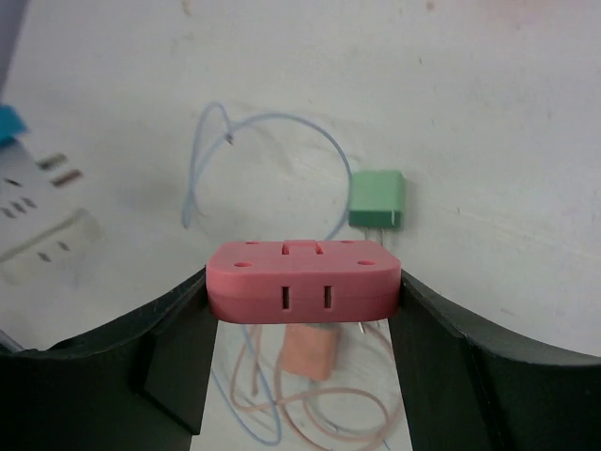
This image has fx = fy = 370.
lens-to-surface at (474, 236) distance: 28.0 centimeters
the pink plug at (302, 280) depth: 10.8 centimeters
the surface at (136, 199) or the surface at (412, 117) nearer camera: the surface at (412, 117)
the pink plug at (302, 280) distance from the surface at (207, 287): 3.3 centimeters
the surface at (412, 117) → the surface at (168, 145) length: 25.8 centimeters
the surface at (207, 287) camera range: 11.8 centimeters
